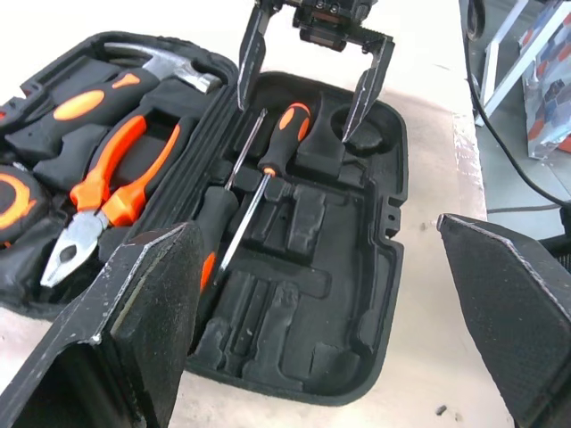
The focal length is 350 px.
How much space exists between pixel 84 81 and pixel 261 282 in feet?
0.66

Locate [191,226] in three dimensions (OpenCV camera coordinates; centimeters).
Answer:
(-2.5, 0.3, 9.2)

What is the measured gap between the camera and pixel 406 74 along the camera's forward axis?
36.2cm

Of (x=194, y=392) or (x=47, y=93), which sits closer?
(x=194, y=392)

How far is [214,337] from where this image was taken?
18.1cm

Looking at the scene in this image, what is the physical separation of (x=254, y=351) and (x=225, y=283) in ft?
0.14

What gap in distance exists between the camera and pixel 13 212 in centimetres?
19.7

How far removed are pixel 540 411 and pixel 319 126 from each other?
0.786ft

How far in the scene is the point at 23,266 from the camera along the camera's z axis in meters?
0.18

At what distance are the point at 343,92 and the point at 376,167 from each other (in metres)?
0.07

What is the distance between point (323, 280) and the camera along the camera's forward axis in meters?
0.22

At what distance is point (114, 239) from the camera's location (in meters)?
0.20

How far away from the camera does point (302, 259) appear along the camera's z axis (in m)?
0.22

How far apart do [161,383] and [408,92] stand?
0.35 m

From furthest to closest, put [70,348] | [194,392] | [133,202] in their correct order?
[133,202] → [194,392] → [70,348]

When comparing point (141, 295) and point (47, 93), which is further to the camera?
point (47, 93)

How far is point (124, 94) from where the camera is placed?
254 mm

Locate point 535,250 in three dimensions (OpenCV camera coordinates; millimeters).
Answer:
(52, 7, 72)

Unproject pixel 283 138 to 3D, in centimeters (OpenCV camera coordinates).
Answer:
(-0.2, -5.7, 26.4)

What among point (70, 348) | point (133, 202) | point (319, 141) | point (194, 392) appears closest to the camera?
point (70, 348)

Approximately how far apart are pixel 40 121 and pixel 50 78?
4.6 cm

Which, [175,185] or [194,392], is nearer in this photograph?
[194,392]

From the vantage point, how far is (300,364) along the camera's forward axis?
187 millimetres
